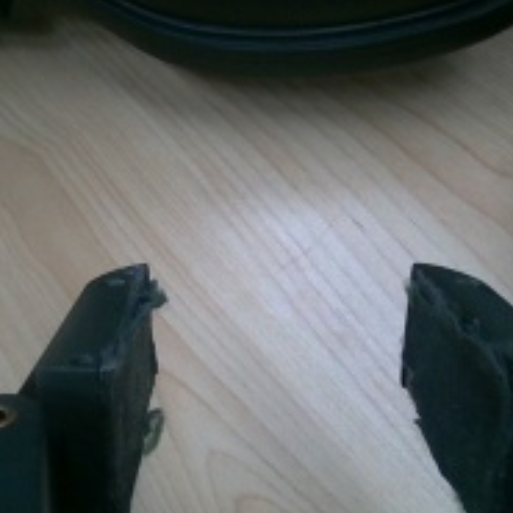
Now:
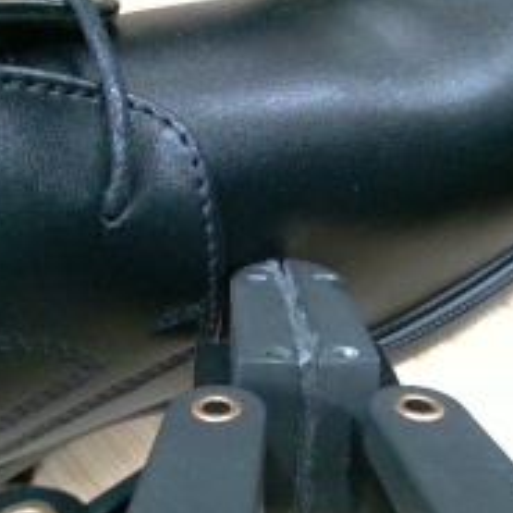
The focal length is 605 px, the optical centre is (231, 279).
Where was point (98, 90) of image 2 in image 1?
out of view
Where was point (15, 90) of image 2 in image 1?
out of view
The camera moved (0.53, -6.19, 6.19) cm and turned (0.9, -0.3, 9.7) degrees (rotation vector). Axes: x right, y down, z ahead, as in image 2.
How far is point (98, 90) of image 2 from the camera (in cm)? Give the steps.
In image 1: out of view, so can't triangulate
Estimated depth ≈ 8.4 cm
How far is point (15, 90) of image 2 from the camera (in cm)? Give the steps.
In image 1: out of view, so can't triangulate
Estimated depth ≈ 8.0 cm
